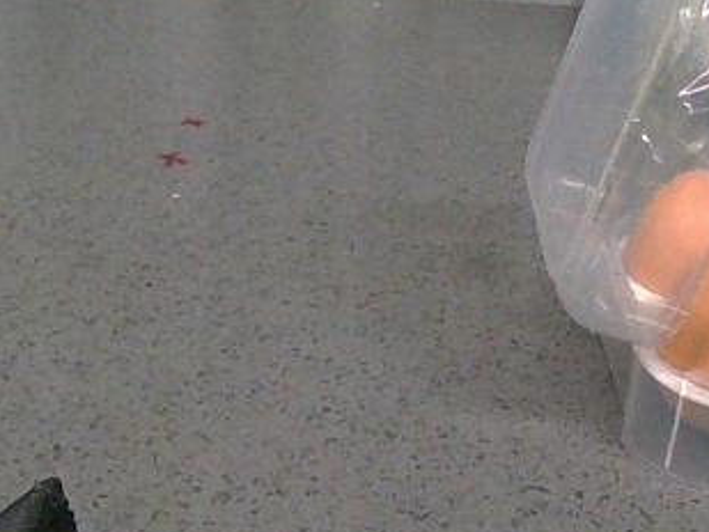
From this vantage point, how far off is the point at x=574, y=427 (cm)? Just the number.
26.9
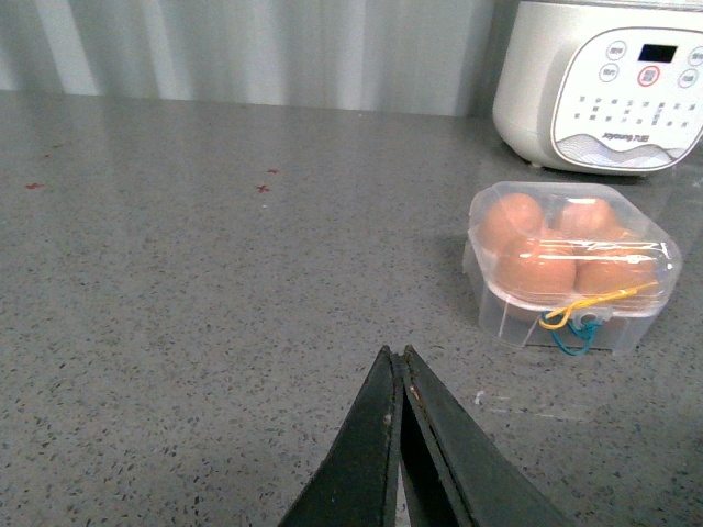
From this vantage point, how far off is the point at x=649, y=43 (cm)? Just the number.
41.0
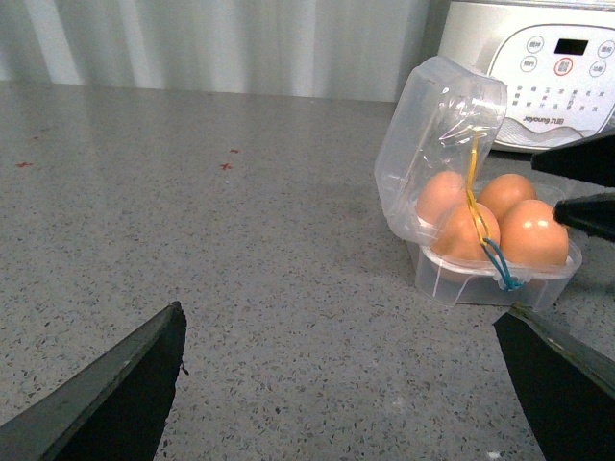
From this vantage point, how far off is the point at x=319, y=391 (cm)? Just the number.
19.3
